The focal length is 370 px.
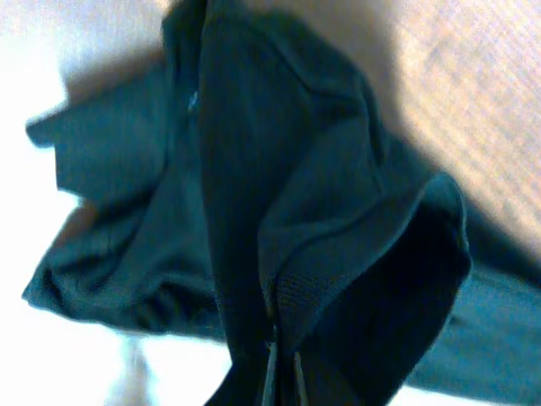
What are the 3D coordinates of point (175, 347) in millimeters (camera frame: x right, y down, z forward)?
(-73, 110, 279)

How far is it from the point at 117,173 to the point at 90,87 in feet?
0.166

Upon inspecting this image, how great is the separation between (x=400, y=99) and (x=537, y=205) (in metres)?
0.191

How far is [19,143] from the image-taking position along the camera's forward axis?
0.206m

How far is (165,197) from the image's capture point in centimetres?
23.3

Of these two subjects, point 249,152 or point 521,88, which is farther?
point 521,88

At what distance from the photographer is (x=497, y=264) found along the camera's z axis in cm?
34.6

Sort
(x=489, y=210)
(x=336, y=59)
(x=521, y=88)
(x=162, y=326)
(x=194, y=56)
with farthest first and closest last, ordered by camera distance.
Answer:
1. (x=489, y=210)
2. (x=521, y=88)
3. (x=162, y=326)
4. (x=336, y=59)
5. (x=194, y=56)

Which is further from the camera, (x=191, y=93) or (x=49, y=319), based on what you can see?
(x=49, y=319)

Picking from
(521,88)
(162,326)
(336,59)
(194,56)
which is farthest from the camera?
(521,88)

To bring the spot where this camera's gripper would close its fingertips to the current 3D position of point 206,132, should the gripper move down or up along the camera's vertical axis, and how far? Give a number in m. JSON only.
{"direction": "up", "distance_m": 0.077}

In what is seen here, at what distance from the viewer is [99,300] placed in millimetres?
232

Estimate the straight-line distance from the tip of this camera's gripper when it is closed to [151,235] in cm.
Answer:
15.9

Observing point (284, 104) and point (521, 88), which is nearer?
point (284, 104)

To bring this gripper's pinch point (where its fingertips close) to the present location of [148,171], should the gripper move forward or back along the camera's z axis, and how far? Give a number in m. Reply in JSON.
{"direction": "forward", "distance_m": 0.133}

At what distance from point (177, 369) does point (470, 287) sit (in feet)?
0.867

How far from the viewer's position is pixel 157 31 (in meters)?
0.205

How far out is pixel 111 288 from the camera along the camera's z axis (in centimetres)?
23.2

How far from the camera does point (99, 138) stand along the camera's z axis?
0.699 feet

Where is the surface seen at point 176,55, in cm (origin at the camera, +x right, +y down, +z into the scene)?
(-5.4, -8.4, 21.0)

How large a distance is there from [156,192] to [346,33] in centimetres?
15.8

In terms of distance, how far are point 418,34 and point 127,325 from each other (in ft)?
0.920

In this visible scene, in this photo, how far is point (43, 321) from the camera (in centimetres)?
24.4

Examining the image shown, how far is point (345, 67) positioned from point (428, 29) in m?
0.067

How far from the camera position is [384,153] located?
0.264 meters

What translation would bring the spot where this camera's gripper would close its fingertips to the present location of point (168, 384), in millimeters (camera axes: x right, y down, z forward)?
(-82, 109, 194)

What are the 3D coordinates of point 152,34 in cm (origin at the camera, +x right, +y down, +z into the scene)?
(-6.6, -9.4, 20.5)
